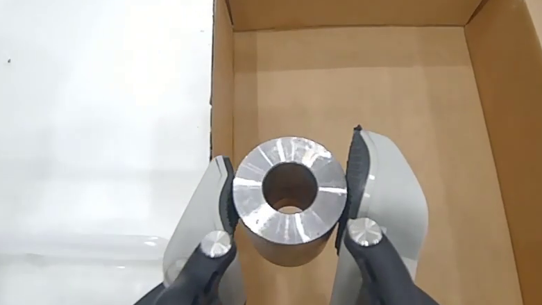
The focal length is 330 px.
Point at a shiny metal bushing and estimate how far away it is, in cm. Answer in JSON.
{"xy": [293, 229], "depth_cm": 10.3}
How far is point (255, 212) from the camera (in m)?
0.11
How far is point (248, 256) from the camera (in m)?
0.23
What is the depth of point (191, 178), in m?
0.24
